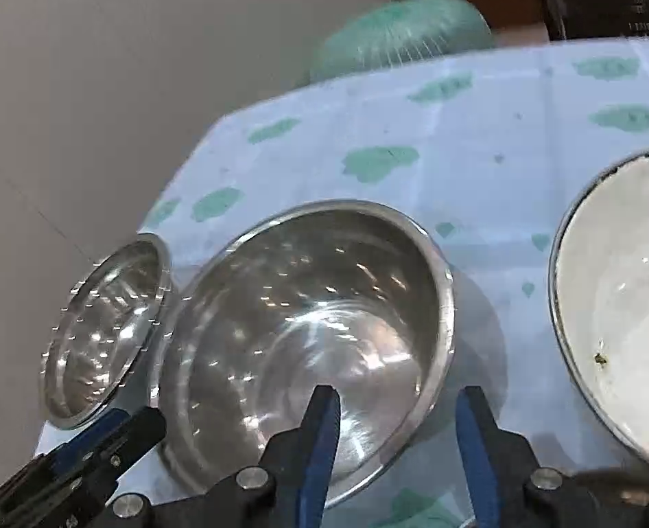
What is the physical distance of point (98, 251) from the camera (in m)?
0.72

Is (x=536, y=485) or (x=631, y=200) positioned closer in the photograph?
(x=536, y=485)

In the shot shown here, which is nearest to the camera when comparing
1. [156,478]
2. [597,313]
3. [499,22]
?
[597,313]

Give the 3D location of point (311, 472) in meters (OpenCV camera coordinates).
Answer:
(-0.004, 0.044, 0.083)

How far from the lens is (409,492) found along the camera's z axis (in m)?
0.18

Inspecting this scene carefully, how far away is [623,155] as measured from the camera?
0.23 metres

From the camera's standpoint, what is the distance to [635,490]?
9.0 cm

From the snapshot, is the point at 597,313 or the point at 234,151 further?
the point at 234,151

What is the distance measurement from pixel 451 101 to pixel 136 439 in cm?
36.4

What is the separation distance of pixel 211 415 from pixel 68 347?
21.6cm

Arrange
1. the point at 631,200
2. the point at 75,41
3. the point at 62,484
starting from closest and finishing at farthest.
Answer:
the point at 62,484 → the point at 631,200 → the point at 75,41

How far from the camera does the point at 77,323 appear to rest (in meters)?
0.36

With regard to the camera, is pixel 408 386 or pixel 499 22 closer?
pixel 408 386

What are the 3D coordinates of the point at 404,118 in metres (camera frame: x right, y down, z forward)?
(0.072, -0.138, 0.377)

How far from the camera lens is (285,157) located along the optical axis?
0.43 m

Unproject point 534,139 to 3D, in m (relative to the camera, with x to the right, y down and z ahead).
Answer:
(0.155, -0.097, 0.281)

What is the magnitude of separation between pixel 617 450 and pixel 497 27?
2578 mm

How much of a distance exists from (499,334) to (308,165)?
0.837 feet

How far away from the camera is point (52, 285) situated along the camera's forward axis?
2.085 feet

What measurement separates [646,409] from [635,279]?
74mm

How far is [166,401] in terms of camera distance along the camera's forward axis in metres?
0.22

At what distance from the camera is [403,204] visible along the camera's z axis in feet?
0.99

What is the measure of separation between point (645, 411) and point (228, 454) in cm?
20.9
